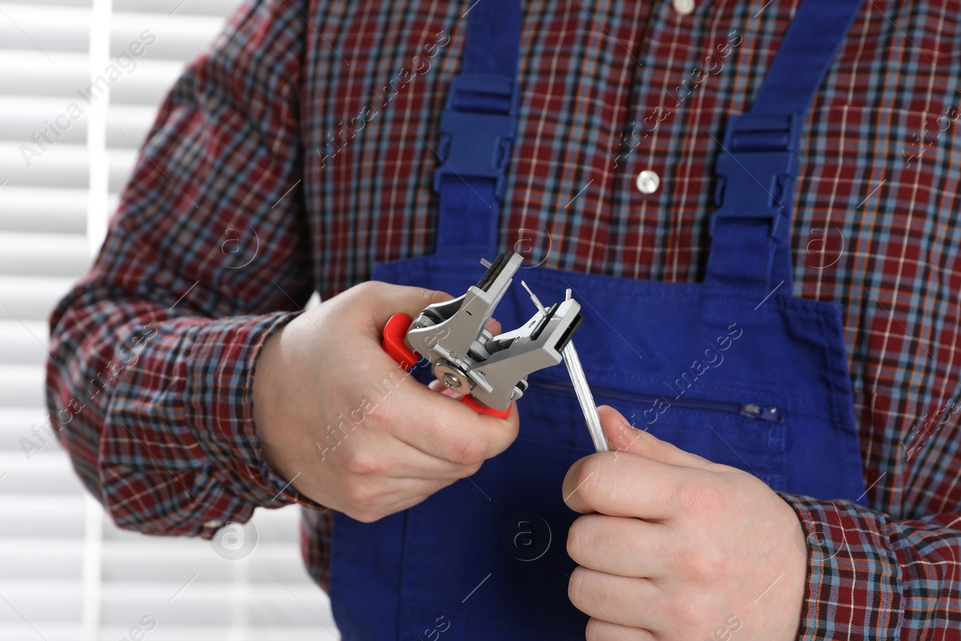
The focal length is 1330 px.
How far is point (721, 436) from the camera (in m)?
0.74
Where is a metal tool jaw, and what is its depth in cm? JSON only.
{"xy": [487, 350], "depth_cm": 65.6}
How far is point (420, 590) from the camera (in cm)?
79.3
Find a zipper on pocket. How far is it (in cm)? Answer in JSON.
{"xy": [676, 403], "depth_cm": 74.5}
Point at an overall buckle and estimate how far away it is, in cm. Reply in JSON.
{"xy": [758, 170], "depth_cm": 75.0}
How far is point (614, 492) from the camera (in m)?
0.66
